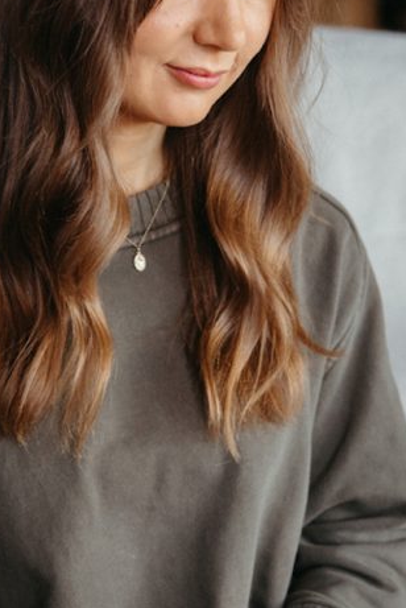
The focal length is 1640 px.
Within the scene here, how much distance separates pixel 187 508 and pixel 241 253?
0.19m

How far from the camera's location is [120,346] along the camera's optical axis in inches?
46.5

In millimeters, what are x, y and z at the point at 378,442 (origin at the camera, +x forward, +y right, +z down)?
(1297, 138, 109)

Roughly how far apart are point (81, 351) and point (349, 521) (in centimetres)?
30

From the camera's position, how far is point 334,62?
2.20m

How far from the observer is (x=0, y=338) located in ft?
3.70

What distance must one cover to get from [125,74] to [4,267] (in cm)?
16

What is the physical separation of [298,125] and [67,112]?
208 mm

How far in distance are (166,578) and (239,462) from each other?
10 centimetres

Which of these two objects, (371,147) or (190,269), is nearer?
(190,269)

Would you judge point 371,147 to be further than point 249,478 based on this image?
Yes

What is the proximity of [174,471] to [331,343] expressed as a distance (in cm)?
17

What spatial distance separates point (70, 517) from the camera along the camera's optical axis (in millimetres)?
1155

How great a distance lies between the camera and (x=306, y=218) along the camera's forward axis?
1258 millimetres

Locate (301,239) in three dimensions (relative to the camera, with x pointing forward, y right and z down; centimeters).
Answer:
(126, 7, -5)

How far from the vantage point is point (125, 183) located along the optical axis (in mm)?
1208

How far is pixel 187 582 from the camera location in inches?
47.7

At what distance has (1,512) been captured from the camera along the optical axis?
116 centimetres

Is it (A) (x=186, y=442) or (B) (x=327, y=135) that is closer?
(A) (x=186, y=442)

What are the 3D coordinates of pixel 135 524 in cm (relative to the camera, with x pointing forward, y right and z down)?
(118, -5, 16)

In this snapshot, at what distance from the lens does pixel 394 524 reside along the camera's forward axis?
131 cm
